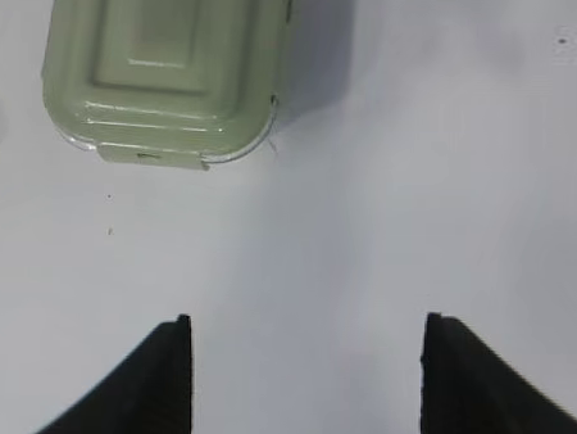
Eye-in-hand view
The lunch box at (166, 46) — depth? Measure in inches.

10.6 in

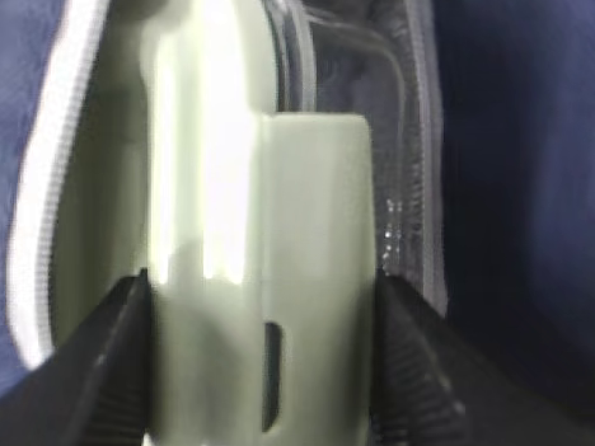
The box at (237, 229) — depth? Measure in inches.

3.8 in

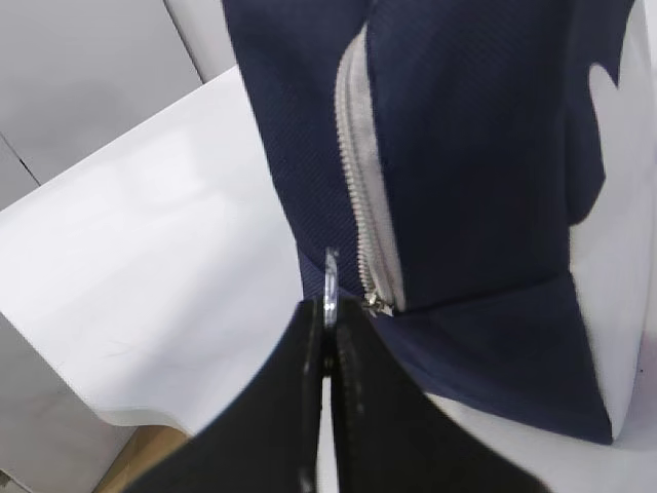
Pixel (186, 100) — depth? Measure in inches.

28.5 in

